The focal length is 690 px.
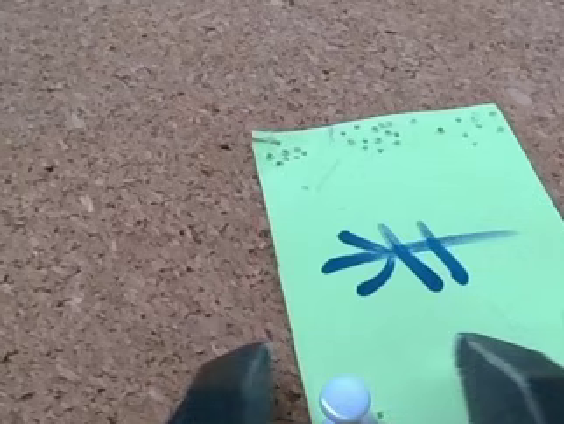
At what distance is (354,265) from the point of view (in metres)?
0.12

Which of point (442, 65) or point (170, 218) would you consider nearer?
point (170, 218)

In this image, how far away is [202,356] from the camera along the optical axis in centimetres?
11.0

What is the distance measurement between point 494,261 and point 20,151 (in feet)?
0.32

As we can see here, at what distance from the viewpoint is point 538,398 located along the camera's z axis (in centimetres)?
7.2

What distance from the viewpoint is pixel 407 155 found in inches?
5.46

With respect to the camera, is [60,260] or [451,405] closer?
[451,405]

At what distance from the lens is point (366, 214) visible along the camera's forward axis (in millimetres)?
129

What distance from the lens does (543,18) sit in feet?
0.56

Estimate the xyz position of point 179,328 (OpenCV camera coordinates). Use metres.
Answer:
(-0.017, 0.020, 0.114)

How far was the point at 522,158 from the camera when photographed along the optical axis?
136 millimetres

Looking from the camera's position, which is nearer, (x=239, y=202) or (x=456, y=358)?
(x=456, y=358)

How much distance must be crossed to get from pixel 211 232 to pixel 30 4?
0.10 metres

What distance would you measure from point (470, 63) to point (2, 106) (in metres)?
0.11

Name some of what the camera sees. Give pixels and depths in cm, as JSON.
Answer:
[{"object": "green note", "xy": [438, 265], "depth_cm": 12.0}, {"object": "pushpin", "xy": [347, 416], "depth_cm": 8.9}]

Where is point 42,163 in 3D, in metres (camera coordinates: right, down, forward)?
(-0.049, -0.010, 0.143)

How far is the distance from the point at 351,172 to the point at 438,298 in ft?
0.11

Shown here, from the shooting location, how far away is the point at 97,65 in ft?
0.54
